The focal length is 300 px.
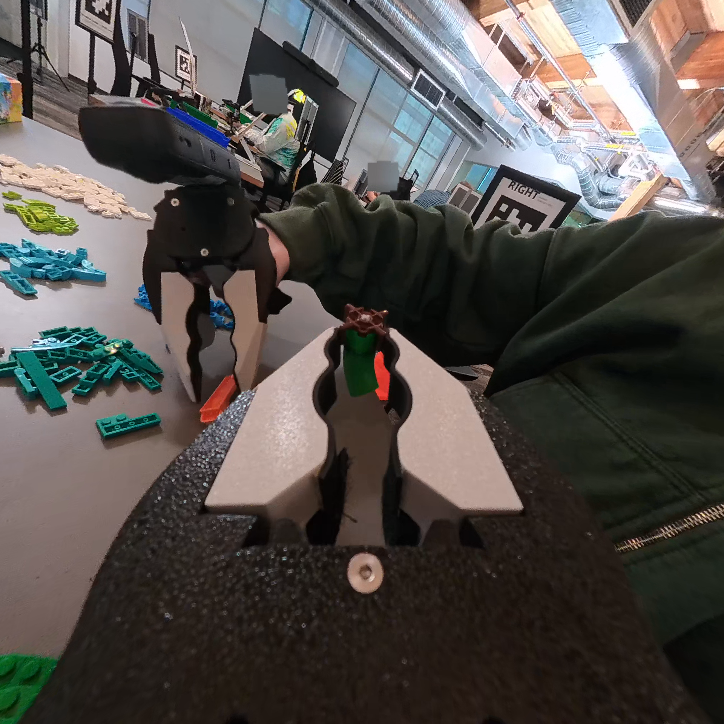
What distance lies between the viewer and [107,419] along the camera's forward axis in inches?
7.76

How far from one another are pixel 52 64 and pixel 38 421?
265.22 inches

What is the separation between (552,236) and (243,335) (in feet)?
1.143

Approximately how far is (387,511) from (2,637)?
208 mm

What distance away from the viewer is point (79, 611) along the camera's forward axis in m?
0.131

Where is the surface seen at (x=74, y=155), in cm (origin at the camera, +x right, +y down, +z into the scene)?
(-51.4, -37.0, 54.4)

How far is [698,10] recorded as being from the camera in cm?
271.5

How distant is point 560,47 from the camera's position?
3690 mm

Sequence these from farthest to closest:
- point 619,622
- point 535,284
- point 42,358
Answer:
point 535,284 > point 42,358 > point 619,622

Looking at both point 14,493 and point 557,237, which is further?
point 557,237

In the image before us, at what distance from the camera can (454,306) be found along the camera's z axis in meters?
0.374

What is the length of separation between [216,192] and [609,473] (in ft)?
1.177

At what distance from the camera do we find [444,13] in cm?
368.0

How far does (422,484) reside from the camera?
0.222 feet

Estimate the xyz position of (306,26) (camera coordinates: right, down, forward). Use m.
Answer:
(-0.902, -5.407, 4.891)

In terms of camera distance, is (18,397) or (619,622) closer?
(619,622)

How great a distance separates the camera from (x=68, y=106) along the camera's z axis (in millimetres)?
3446
